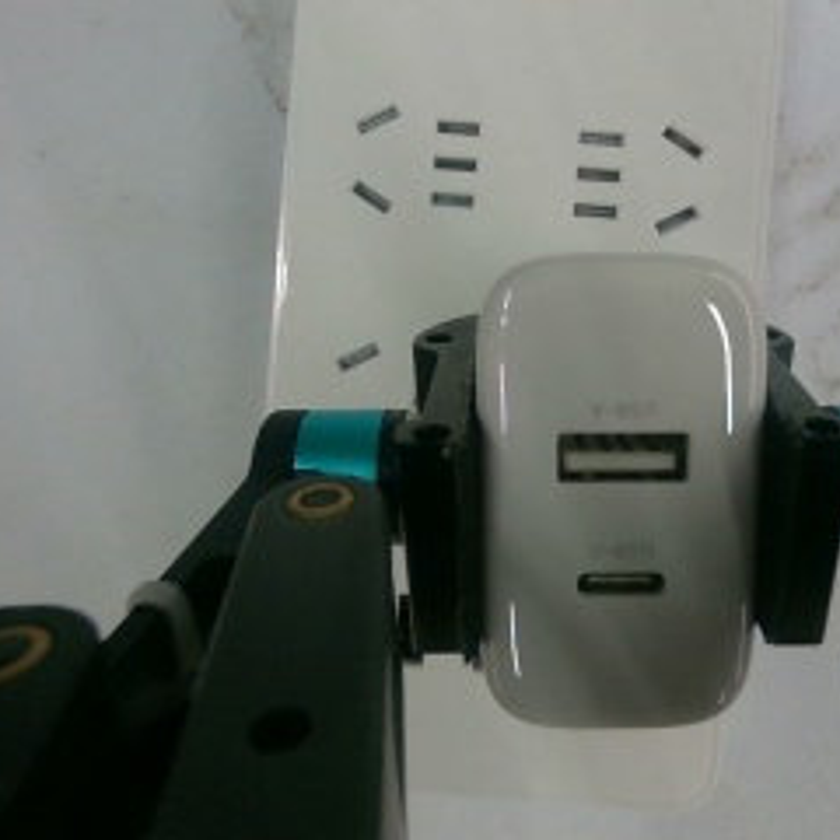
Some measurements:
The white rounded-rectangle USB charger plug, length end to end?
0.060 m

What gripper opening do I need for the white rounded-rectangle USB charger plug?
0.033 m

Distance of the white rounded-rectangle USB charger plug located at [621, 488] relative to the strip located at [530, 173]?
0.066 m

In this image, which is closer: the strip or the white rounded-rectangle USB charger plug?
the white rounded-rectangle USB charger plug

